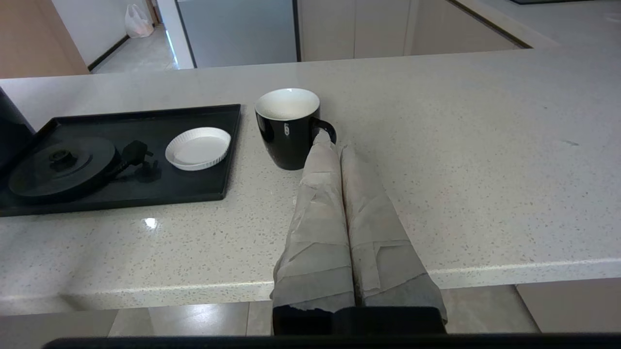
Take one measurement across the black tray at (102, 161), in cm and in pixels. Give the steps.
True size: about 29.9 cm
Endpoints: (13, 168), (233, 152)
Size in pixels = sqrt((233 - 13)^2 + (168 - 152)^2) = 221 px
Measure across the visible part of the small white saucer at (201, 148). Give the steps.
True size: about 9.5 cm
Endpoints: (165, 155), (230, 143)
Size in pixels = sqrt((230 - 165)^2 + (155 - 143)^2) = 66 px
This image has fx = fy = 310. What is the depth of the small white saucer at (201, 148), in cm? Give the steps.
Distance from the camera = focal length * true size / size in pixels = 310 * 9.5 / 66 = 44.6 cm
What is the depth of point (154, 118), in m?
0.545
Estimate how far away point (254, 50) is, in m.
1.637
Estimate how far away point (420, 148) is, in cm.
47.2
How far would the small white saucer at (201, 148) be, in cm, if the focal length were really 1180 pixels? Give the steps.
Distance from the camera = focal length * true size / size in pixels = 1180 * 9.5 / 66 = 169.8 cm
